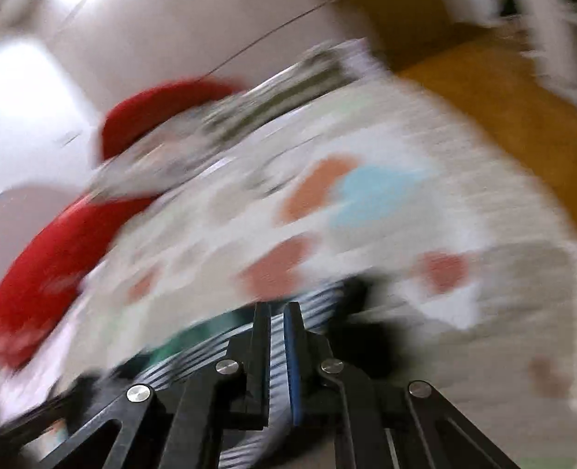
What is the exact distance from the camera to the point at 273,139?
565mm

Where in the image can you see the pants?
[276,361]

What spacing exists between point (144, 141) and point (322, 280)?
79.7 centimetres

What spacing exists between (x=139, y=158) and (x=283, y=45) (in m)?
1.56

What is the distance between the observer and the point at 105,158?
2.514ft

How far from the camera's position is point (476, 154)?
0.818ft

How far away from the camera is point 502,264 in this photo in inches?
6.36

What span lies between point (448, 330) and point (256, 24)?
2152mm

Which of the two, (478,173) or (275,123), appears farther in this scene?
(275,123)

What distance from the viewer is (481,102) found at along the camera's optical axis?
114.8 cm

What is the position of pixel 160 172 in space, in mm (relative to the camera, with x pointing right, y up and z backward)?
(-354, 173, -722)

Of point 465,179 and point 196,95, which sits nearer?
point 465,179

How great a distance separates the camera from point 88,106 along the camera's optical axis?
1.91 meters

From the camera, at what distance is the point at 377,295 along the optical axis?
8.14 inches

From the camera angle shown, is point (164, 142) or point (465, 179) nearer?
point (465, 179)

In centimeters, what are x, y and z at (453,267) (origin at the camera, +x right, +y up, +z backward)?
(12.2, -2.4, -18.4)

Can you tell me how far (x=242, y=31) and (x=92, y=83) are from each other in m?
1.37

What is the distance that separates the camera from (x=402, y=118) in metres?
0.35
